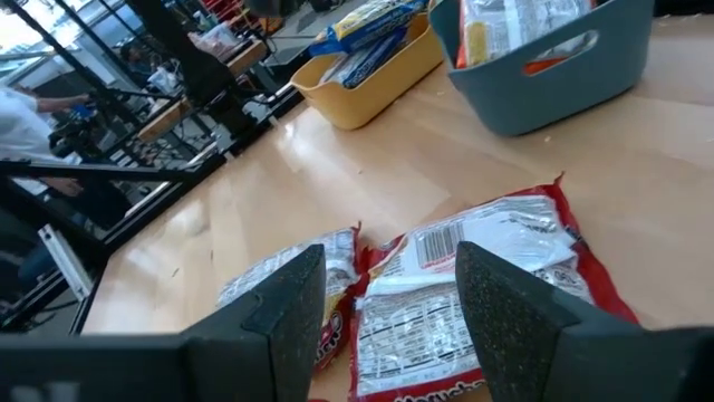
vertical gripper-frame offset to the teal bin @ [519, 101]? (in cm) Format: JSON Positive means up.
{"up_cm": 3.0}
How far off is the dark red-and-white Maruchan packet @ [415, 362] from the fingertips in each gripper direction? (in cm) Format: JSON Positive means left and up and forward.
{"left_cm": -1.9, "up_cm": -8.4, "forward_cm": 4.5}
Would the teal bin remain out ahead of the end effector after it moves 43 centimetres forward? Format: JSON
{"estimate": false}
